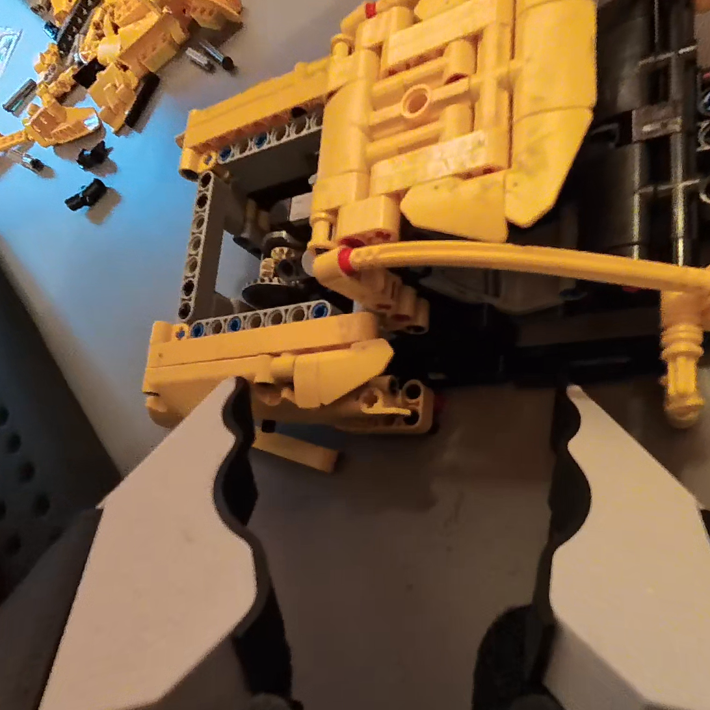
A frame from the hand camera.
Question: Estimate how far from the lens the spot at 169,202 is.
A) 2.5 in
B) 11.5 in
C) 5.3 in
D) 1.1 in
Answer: B

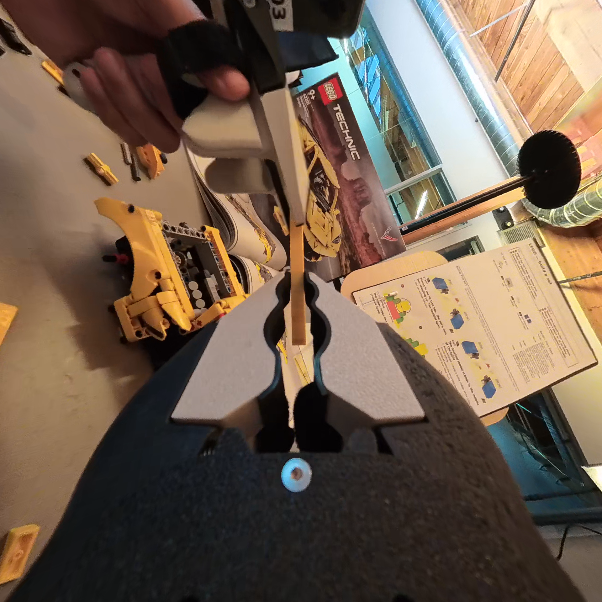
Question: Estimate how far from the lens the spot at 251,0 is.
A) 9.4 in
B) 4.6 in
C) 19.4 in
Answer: B

